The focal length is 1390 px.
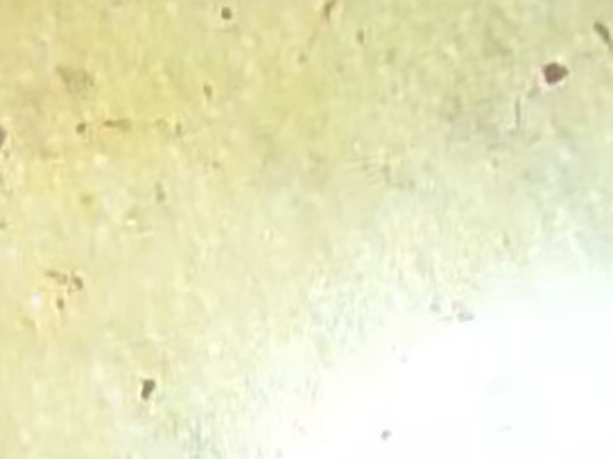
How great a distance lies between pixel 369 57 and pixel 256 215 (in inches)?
1.75

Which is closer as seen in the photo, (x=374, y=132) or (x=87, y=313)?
(x=87, y=313)

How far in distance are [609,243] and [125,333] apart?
9.5cm

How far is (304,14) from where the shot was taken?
28.7cm

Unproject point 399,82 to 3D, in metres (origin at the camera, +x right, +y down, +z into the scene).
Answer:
(0.018, -0.029, 0.283)

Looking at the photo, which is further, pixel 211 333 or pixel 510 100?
pixel 510 100

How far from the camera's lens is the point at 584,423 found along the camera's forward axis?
0.26m

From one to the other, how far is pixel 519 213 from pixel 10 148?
0.323 ft

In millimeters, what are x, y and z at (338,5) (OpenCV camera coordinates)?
(6, -46, 289)

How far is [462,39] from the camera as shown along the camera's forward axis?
0.29m

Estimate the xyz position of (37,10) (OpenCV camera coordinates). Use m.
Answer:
(-0.054, -0.045, 0.279)

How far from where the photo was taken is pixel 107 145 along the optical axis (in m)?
0.27

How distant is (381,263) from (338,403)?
1.16 inches

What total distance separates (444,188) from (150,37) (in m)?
0.07

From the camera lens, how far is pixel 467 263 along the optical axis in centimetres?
26.6

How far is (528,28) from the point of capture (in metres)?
0.29

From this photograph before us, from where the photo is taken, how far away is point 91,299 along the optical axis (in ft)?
0.82

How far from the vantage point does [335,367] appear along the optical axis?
0.823 ft

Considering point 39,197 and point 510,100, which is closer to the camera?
point 39,197

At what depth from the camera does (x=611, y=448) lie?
25.4 centimetres

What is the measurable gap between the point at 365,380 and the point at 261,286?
26 mm
